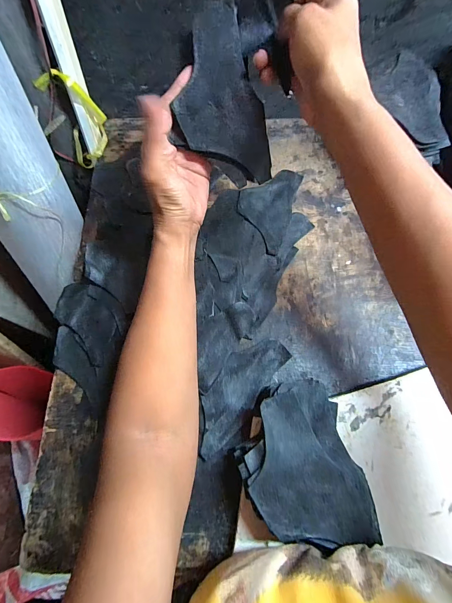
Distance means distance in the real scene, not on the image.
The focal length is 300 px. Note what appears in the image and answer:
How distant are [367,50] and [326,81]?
0.34 meters

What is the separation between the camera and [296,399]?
0.30 meters

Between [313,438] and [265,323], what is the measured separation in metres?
0.15

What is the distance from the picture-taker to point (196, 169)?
0.33m

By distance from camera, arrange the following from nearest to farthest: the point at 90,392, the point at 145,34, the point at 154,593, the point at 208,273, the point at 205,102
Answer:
the point at 154,593, the point at 205,102, the point at 90,392, the point at 208,273, the point at 145,34

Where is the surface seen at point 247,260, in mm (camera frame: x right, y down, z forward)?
(29, -55, 409)

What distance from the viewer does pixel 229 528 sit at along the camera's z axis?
309mm

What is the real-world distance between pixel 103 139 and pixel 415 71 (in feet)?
1.51

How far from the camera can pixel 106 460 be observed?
0.27 m

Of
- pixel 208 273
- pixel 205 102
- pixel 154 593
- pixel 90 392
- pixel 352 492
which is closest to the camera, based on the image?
pixel 154 593

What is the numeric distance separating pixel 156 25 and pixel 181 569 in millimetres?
703

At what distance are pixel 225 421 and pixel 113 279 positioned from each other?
22.8cm

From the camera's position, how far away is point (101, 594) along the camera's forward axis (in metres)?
0.18

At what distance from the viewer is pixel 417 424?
323 mm

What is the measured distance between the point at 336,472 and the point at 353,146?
0.898 ft

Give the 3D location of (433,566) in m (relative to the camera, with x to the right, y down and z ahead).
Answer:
(0.151, 0.193, 0.220)

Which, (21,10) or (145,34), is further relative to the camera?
(145,34)

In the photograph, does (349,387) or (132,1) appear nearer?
(349,387)

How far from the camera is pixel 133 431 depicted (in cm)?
27.0

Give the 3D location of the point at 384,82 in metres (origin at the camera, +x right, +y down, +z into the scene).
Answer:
(0.208, -0.289, 0.398)

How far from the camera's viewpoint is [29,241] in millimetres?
406

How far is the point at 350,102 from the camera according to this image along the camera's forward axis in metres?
0.22

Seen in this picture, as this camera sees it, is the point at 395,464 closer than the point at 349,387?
Yes
